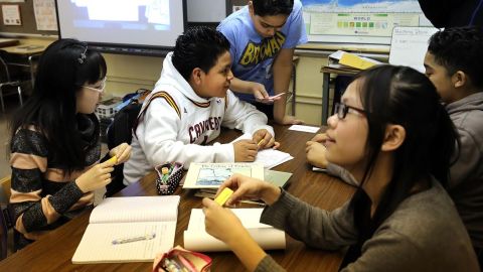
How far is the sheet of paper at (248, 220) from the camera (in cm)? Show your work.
Edges: (183, 234), (284, 232)
Real size: about 25.0 cm
Size in the image = sqrt((284 - 183)^2 + (234 - 232)^2) = 101 px
Focal length: about 400 px
Depth = focal length * real size / size in the image = 400 * 25.0 / 101 = 99.0 cm
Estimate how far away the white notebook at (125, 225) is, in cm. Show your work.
Edges: (72, 263), (180, 196)
Real size: about 33.6 cm
Size in the image = sqrt((180 - 72)^2 + (263 - 196)^2) = 127 px
Depth = focal length * real size / size in the image = 400 * 33.6 / 127 = 105.8 cm
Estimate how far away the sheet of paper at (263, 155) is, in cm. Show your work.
Edges: (233, 140), (282, 163)
Real size: about 21.2 cm
Size in the image = sqrt((282 - 233)^2 + (163 - 140)^2) = 54 px
Depth = focal length * real size / size in the image = 400 * 21.2 / 54 = 157.0 cm
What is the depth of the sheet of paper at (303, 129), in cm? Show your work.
Edges: (289, 126), (318, 130)
Real size: about 14.0 cm
Size in the image = sqrt((318 - 289)^2 + (130 - 126)^2) = 29 px
Depth = focal length * real size / size in the image = 400 * 14.0 / 29 = 193.1 cm
